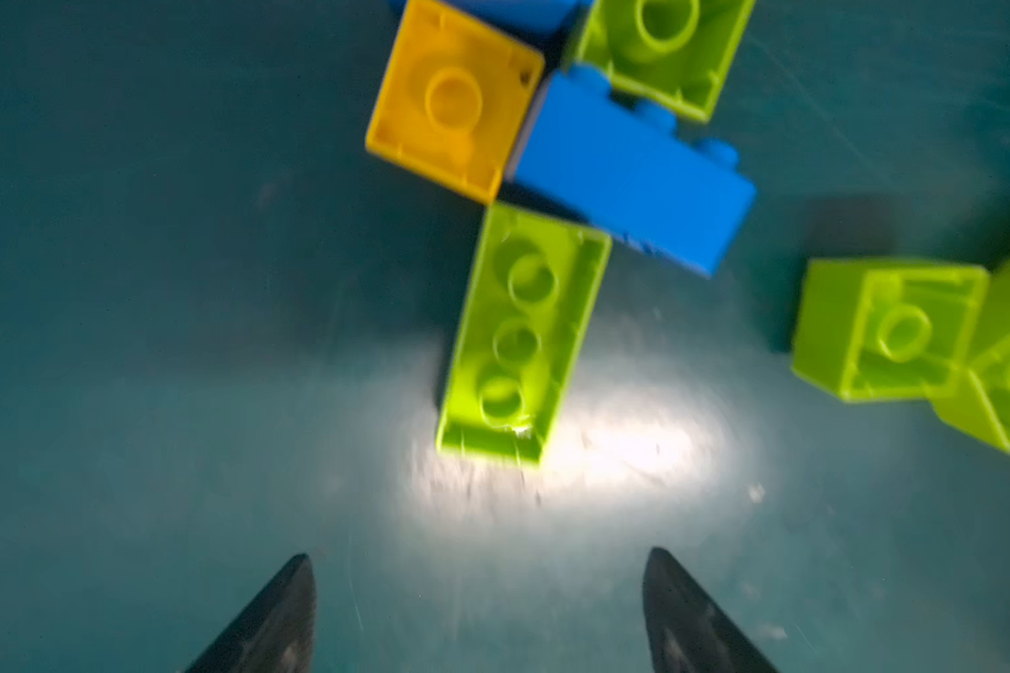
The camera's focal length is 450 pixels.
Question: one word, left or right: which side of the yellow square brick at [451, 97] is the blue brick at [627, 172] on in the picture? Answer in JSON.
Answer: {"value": "right"}

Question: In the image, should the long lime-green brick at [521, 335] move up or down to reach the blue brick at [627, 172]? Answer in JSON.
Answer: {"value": "up"}

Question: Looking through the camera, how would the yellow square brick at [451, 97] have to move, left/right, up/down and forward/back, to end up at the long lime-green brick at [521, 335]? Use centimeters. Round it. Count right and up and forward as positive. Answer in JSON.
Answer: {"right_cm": 2, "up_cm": -5, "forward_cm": 2}

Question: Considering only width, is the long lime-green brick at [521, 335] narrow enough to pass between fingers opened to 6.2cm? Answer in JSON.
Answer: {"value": true}

